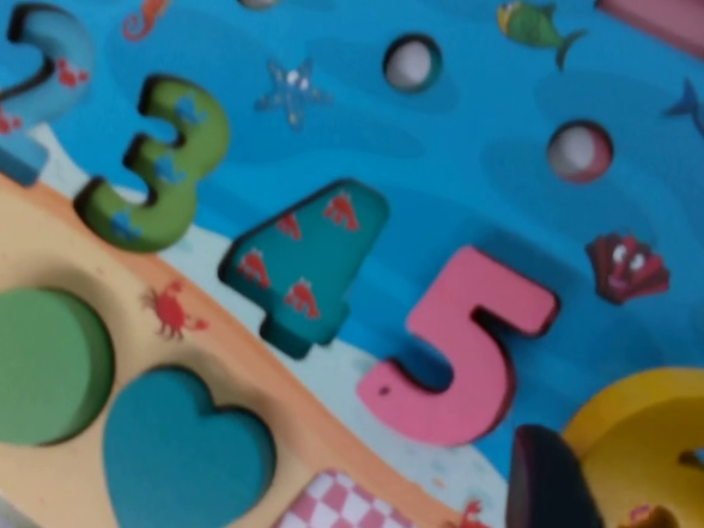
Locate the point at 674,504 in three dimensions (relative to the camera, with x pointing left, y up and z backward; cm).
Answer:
(-5.1, -3.8, -11.5)

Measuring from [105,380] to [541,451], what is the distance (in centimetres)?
10.9

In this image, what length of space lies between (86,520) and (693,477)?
0.132 m

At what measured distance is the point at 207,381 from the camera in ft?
0.542

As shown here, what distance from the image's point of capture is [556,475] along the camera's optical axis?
0.308 feet

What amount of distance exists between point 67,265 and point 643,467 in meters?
0.133

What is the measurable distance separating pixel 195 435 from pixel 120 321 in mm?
34

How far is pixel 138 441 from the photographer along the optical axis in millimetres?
163

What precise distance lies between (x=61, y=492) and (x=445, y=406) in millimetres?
95

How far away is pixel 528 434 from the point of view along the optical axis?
0.354ft

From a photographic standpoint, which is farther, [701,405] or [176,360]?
[176,360]

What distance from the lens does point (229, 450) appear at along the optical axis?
0.158m

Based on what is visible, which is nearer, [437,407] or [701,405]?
[701,405]

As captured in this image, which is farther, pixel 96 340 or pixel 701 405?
pixel 96 340

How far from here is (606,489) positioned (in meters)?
0.115

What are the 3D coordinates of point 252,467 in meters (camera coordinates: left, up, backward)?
(0.022, -0.044, -0.157)

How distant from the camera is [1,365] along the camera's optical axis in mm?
171

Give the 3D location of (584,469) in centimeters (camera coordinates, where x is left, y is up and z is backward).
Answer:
(-3.7, -3.3, -11.5)

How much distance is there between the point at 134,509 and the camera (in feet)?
0.529

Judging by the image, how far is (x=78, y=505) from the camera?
0.171 metres
